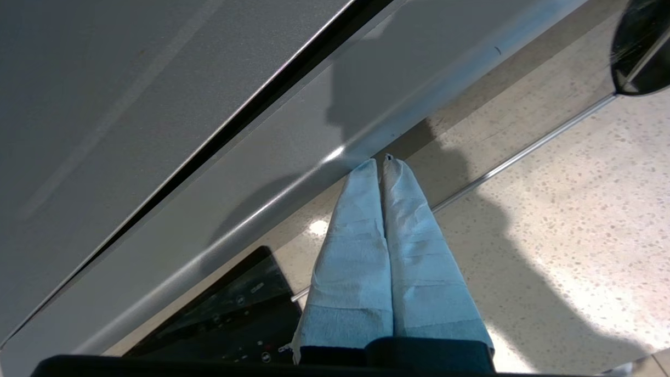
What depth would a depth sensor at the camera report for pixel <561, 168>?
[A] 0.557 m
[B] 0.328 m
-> [B]
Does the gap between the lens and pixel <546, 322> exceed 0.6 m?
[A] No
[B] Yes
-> [A]
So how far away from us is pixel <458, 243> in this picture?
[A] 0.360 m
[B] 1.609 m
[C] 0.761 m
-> [A]
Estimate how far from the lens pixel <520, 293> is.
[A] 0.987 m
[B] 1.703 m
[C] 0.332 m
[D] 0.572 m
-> [C]
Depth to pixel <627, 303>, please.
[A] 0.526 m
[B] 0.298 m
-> [B]
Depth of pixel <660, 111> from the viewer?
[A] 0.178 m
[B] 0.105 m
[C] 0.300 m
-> [C]
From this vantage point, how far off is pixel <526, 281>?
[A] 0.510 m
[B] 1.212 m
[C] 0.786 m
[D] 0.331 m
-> [D]
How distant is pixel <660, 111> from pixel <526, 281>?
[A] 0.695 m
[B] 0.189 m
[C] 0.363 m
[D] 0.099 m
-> [B]
